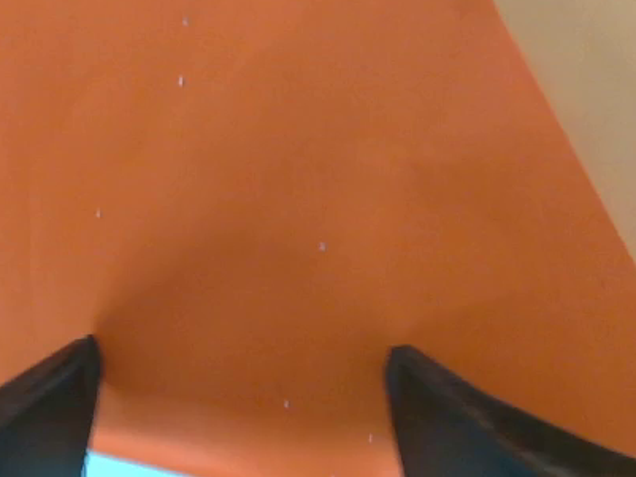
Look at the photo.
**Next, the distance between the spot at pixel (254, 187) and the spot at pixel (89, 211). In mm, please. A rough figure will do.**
42 mm.

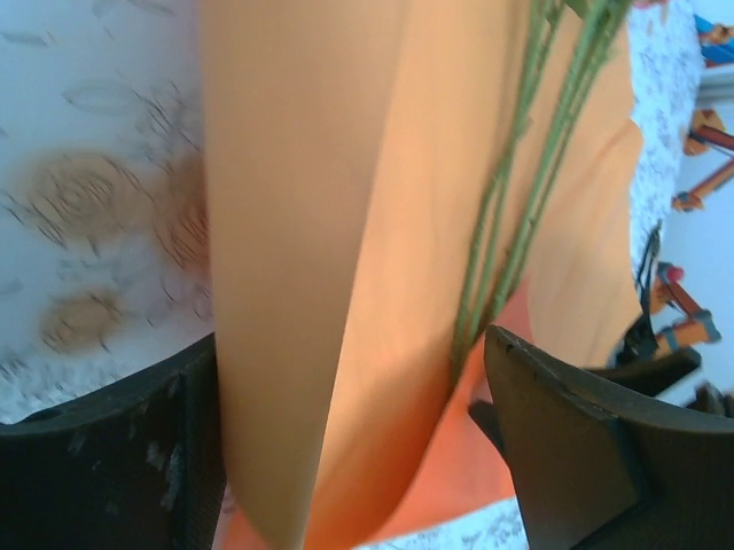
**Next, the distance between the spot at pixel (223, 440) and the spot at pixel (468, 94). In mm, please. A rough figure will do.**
233 mm.

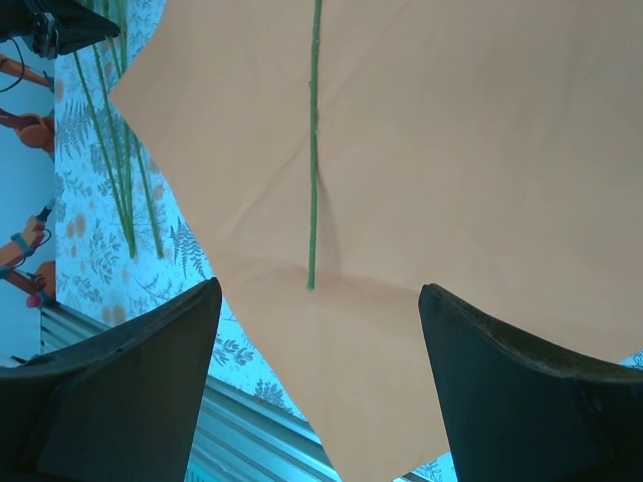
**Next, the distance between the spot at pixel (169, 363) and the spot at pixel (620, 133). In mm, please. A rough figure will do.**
263 mm.

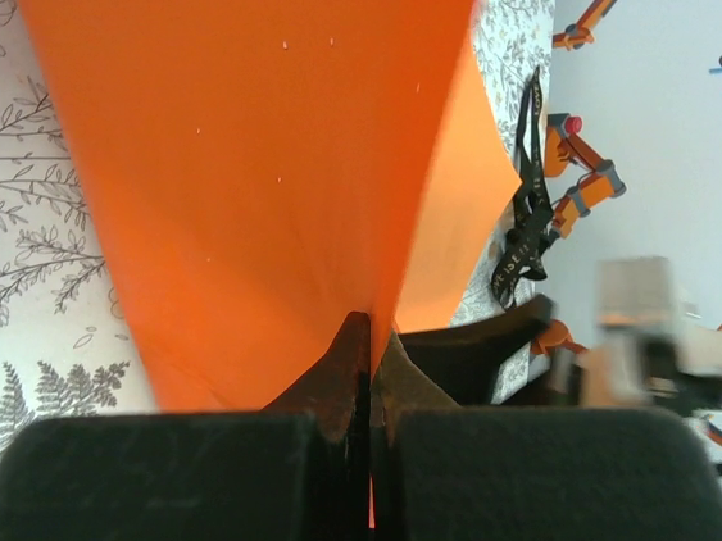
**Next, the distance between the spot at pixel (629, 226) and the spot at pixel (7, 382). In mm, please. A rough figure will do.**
717 mm.

